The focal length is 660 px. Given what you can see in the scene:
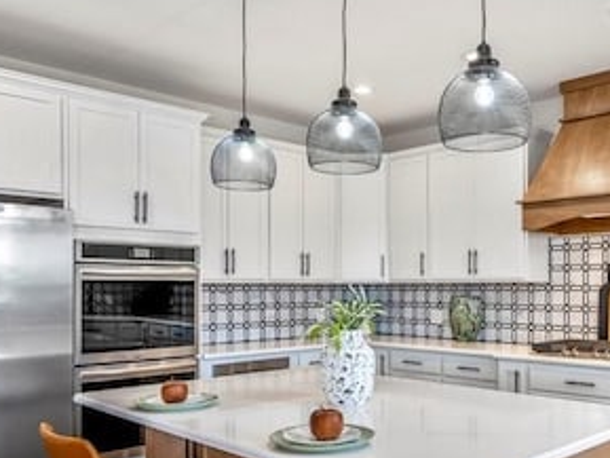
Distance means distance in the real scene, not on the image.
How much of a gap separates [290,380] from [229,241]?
6.54ft

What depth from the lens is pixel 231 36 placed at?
12.6ft

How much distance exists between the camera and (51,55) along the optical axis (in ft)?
14.2

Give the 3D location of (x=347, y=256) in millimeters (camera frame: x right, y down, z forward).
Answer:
(376, 242, 5604)

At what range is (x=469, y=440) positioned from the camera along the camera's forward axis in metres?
1.83

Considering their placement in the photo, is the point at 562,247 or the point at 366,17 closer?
the point at 366,17

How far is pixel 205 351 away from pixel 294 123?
2135mm

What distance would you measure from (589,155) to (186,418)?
2950 millimetres

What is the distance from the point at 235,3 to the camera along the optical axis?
3391 millimetres

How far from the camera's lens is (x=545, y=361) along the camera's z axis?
12.6 feet

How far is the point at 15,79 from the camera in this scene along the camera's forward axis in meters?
3.89

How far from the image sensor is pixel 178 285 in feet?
14.4

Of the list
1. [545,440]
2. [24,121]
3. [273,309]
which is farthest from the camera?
[273,309]

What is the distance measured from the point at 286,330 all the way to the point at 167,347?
5.24ft

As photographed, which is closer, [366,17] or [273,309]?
[366,17]

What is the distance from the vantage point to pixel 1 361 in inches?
143

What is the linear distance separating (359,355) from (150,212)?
2.42 m

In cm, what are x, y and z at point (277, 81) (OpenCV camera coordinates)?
(-15, -97, 463)

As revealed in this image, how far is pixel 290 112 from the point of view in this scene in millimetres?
5488

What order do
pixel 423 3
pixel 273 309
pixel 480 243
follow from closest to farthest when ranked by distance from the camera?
pixel 423 3
pixel 480 243
pixel 273 309

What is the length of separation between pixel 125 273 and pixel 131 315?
26 cm

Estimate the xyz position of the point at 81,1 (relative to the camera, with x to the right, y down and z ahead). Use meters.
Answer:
(-1.03, -1.06, 3.47)
